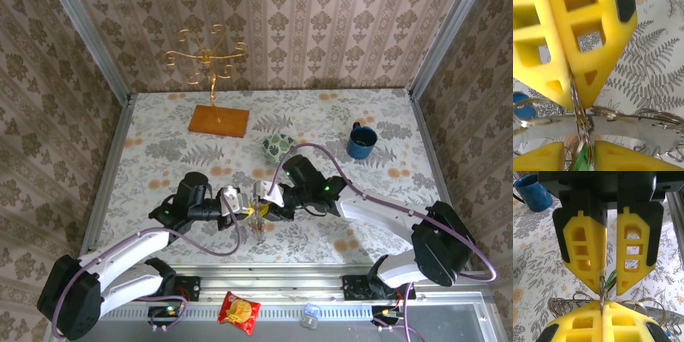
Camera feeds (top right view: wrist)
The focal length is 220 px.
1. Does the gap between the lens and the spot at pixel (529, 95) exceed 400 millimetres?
Nope
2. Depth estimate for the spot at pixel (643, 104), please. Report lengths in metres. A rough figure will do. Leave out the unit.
0.23
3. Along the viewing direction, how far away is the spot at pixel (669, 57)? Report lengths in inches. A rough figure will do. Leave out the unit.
10
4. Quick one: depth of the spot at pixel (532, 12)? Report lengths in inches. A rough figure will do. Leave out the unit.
3
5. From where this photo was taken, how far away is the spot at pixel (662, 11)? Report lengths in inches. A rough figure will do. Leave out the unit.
11
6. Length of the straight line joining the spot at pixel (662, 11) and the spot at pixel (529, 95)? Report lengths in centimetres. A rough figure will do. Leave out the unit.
19
